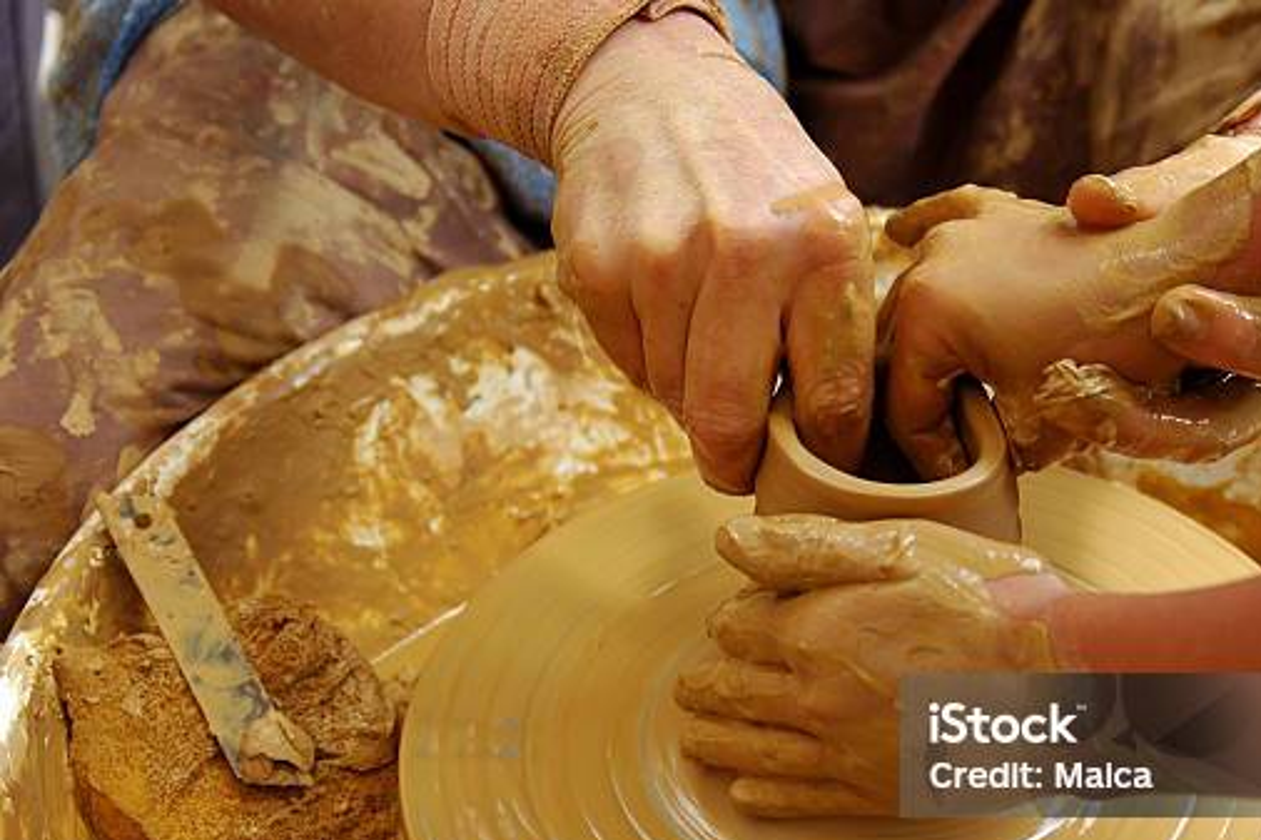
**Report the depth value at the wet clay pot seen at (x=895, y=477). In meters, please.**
Roughly 0.957 meters.

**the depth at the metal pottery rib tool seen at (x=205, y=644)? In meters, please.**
It's roughly 1.020 meters from the lens.

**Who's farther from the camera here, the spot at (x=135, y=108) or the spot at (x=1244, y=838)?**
The spot at (x=135, y=108) is deeper.

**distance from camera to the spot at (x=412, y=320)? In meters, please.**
Roughly 1.214 meters.

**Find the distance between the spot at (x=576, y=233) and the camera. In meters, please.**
It's about 0.944 meters away.

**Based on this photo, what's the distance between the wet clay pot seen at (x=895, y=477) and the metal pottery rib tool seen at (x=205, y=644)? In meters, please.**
0.296 meters

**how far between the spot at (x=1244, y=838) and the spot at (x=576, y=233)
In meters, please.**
Looks like 0.339 meters.

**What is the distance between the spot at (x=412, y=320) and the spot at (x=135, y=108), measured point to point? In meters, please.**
I'd say 0.178 meters.

